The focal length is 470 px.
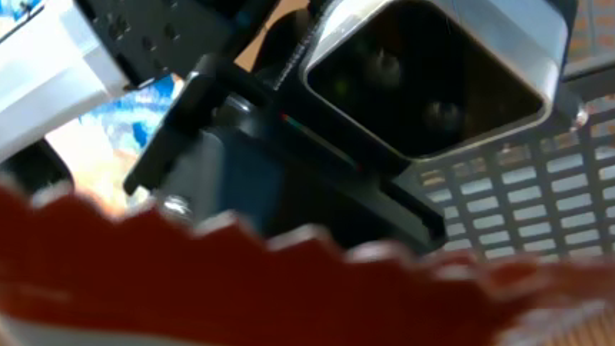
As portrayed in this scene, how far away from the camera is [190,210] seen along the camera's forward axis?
0.120 meters

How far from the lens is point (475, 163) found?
437 millimetres

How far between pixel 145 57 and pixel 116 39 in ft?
0.054

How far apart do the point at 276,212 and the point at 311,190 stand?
1.2cm

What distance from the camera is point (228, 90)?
0.140 meters

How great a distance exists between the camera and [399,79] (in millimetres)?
116

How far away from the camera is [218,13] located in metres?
0.191

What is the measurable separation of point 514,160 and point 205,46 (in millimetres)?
327

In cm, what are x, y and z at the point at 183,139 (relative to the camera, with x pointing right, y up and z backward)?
(-4.1, 1.1, -15.0)

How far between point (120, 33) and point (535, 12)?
0.555ft

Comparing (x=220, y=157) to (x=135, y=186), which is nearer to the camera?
(x=220, y=157)

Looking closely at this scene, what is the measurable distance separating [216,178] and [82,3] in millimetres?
143

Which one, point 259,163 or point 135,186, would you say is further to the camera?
point 135,186

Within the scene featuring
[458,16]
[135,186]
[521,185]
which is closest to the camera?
[458,16]

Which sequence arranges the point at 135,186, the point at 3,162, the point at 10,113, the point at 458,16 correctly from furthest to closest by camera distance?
the point at 3,162, the point at 10,113, the point at 135,186, the point at 458,16

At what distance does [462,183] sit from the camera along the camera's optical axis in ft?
1.481

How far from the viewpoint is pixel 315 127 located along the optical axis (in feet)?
0.471

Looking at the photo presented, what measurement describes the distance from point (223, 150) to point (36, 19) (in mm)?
164

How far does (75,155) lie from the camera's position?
1.056 meters

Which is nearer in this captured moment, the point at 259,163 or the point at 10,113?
the point at 259,163

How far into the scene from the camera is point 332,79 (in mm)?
125

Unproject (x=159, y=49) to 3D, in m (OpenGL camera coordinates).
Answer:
(-0.067, 0.055, -0.204)

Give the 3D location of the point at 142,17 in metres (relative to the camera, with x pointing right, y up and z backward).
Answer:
(-0.072, 0.067, -0.198)
